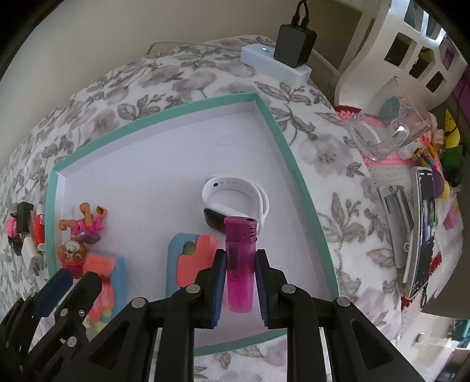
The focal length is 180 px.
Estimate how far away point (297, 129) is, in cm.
19.8
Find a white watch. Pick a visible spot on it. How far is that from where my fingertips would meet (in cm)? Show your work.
Where the fingertips would meet: pixel (239, 257), depth ≈ 12.9 cm
White watch: pixel (216, 212), depth ≈ 13.0 cm
Forward = object depth − fingertip depth = 13.0 − 12.9 = 0.1 cm
Right of the fingertips ≈ -1.7 cm
Down from the fingertips ≈ -3.2 cm
Straight-line distance = √(forward² + right² + down²) = √(0.1² + (-1.7)² + (-3.2)²) = 3.6 cm
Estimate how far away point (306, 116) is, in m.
0.206
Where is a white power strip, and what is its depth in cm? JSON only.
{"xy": [258, 56], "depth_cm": 20.9}
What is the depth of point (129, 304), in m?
0.062
